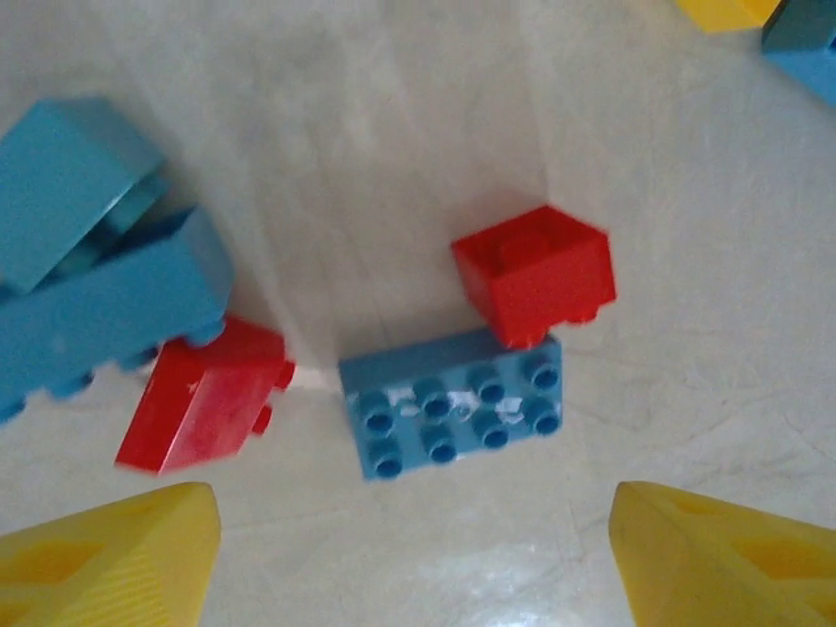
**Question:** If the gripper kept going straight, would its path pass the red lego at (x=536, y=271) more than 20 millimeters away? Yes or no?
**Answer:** yes

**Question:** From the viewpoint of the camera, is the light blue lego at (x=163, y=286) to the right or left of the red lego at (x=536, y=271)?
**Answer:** left

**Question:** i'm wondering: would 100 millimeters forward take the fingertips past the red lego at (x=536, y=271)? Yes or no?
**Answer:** yes

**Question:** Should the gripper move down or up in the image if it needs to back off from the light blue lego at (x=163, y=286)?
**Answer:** down

